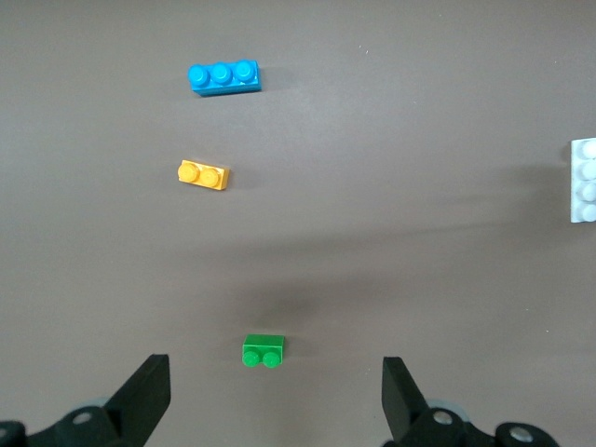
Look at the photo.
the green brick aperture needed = 0.06m
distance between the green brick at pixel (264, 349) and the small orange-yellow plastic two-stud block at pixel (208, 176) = 0.28m
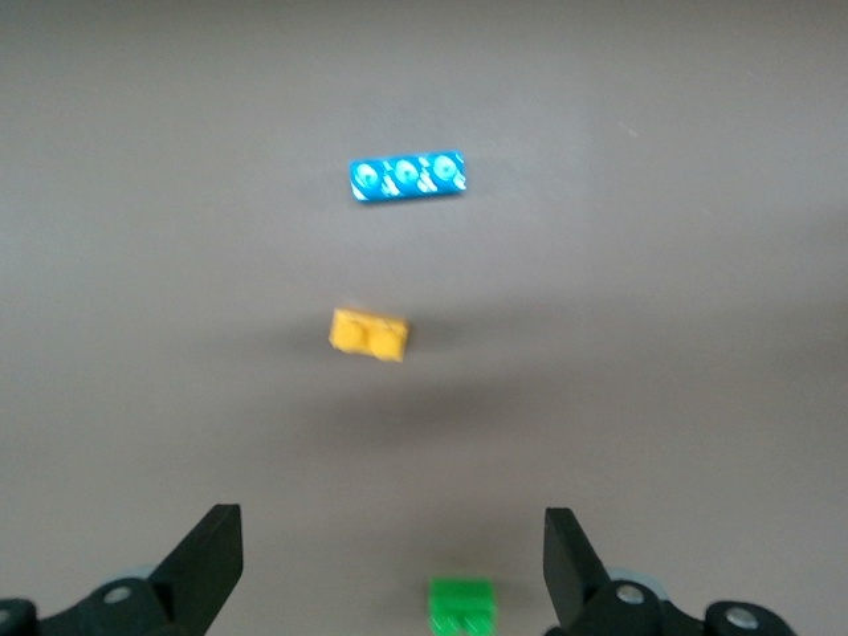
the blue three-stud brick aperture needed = 0.03m
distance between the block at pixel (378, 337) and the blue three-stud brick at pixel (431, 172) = 0.14m
